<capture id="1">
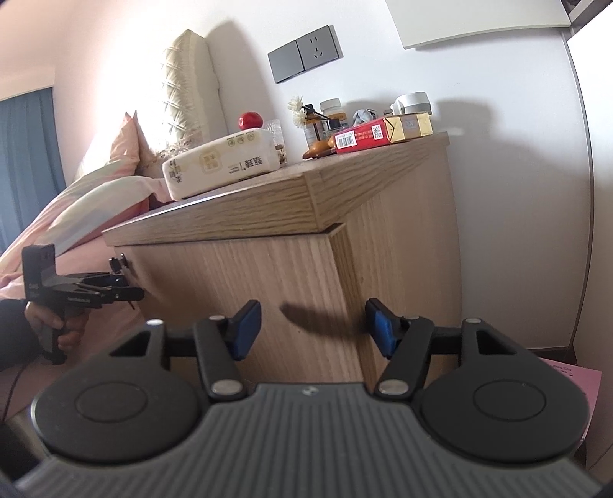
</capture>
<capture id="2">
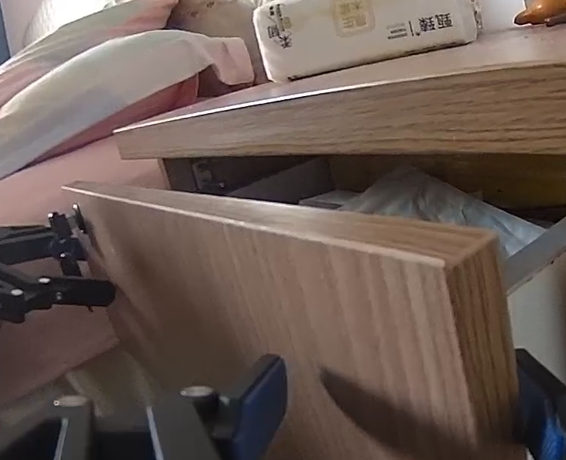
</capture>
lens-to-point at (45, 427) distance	8.4 cm
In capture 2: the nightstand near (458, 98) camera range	15.7 cm
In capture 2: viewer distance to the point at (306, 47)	36.1 cm
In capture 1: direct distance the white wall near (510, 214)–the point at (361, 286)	48.2 cm
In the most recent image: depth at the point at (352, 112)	19.9 cm
